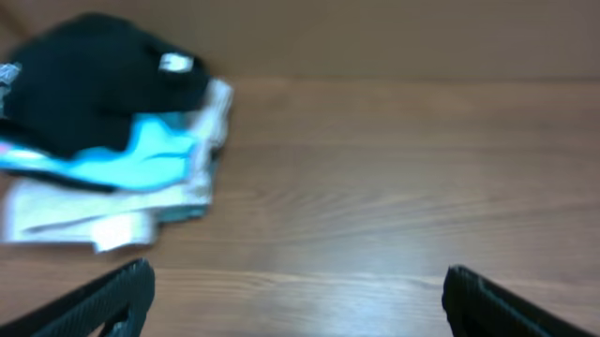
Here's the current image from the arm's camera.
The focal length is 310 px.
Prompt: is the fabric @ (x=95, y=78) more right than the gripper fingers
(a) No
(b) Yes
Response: a

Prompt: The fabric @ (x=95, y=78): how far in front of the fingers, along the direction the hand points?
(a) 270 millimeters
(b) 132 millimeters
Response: a

